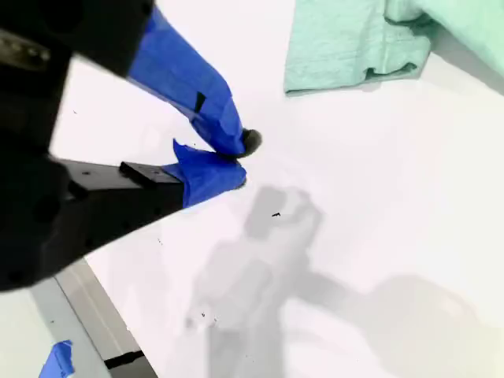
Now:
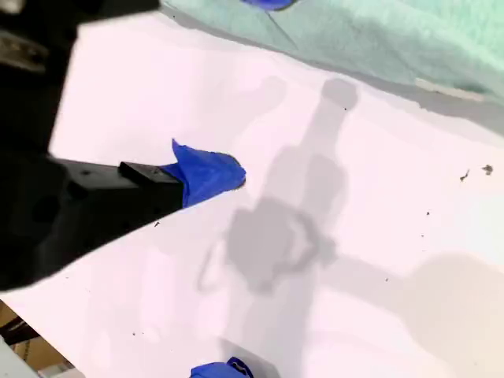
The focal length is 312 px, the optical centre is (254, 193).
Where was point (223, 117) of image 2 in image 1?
[470, 116]
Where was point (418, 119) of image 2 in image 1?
out of view
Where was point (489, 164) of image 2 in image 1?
out of view
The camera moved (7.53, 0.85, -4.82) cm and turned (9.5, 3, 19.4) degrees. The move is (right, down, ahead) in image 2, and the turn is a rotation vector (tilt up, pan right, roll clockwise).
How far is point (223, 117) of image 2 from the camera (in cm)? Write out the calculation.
Same point in image 1: (470, 116)
Lens distortion: small
Without the rotation = (470, 116) rotated by (-9.5, -3, -19.4) degrees = (412, 111)
Disparity in x = 412 - 223 = 189 px
Pixels from centre = 412 - 254 = 158 px
Depth = (focal length * move right - pixels from centre * move ahead) / disparity = (312 * 7.53 - 158 * (-4.82)) / 189 = (2349.36 - (-761.56)) / 189 = 3110.92 / 189 = 16.5 cm
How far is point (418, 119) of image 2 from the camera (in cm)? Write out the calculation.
Same point in image 1: out of view, so can't triangulate
Depth by eye: about 12.3 cm
